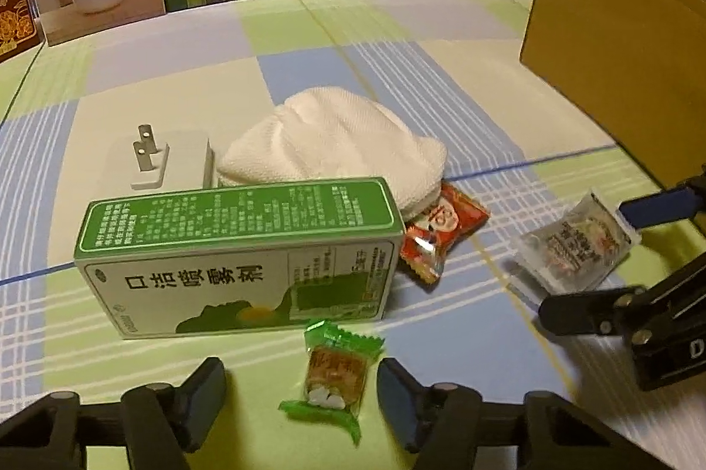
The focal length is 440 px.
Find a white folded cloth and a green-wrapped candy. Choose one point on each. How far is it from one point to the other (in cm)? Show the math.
White folded cloth: at (336, 147), depth ≈ 19.0 cm
Green-wrapped candy: at (333, 378), depth ≈ 15.2 cm
Difference in the image plane ≈ 9.2 cm
Depth difference = 19.0 - 15.2 = 3.8 cm
Total distance = √(difference in the image plane² + depth difference²) = √(9.2² + 3.8²) = 10.0 cm
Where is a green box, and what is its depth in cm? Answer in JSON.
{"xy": [236, 258], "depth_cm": 14.4}
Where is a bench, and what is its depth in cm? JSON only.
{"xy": [19, 253], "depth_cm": 20.3}
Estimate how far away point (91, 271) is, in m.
0.14
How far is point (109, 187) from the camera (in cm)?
19.3
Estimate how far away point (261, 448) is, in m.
0.15
